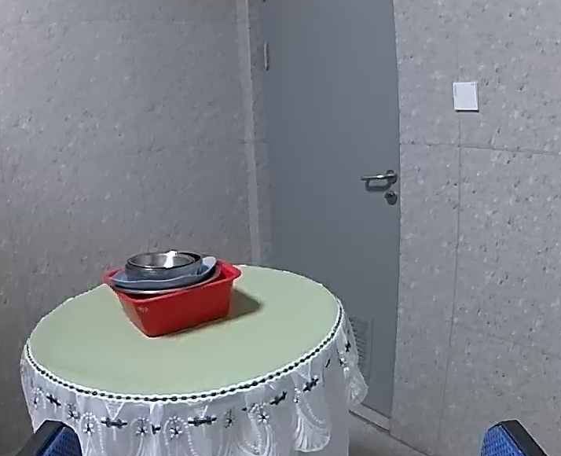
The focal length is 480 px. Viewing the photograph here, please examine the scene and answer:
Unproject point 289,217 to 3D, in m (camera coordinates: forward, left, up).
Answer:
(2.243, -0.041, 0.049)

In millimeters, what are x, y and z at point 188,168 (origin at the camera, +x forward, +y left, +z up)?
(2141, 410, 269)

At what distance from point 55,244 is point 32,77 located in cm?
67.5

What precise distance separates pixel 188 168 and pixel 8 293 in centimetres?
95.1

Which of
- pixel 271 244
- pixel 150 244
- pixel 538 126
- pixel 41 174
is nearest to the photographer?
pixel 538 126

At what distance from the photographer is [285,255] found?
91.53 inches

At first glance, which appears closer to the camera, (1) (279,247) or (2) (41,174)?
(2) (41,174)

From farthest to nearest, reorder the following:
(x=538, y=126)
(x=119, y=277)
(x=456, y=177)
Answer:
(x=456, y=177), (x=538, y=126), (x=119, y=277)

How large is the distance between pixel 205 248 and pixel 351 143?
0.857 metres

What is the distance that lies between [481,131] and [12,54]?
1672mm

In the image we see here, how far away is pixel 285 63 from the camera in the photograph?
6.762 ft

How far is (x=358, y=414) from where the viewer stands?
6.503 ft

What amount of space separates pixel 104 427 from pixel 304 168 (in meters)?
1.636

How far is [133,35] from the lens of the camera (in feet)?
6.167

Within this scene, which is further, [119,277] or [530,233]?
[530,233]

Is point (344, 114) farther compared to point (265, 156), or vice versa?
point (265, 156)

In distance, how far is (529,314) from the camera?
1.297 m

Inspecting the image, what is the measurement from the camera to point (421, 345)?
1.654 m

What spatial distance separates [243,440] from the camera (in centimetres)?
63.1

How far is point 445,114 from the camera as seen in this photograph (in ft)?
4.700

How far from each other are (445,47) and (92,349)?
1284mm

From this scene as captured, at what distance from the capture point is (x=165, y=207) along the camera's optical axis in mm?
2100

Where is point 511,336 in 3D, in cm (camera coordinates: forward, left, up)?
(135.5, -71.3, -32.0)
